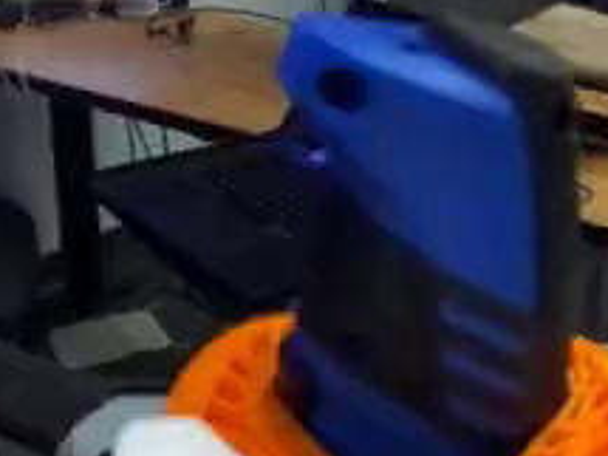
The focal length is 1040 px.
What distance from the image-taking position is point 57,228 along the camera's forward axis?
240.3cm

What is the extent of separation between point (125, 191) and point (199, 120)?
0.528 m

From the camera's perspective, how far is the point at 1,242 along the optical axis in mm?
1723

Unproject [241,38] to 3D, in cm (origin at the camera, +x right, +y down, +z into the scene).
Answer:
(-11.2, -35.1, 195.0)

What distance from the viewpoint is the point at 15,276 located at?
162.7 centimetres

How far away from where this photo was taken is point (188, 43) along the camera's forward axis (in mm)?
1916

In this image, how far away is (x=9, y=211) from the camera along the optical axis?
183.4 cm

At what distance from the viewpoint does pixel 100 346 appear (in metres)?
2.098

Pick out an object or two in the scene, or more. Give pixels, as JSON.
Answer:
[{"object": "barrel", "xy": [422, 332]}]

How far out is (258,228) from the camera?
3.137ft

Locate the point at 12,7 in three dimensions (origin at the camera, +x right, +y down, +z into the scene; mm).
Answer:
(-524, -400, 1955)

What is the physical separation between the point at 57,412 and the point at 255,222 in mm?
553

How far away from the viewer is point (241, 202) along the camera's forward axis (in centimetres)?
100.8
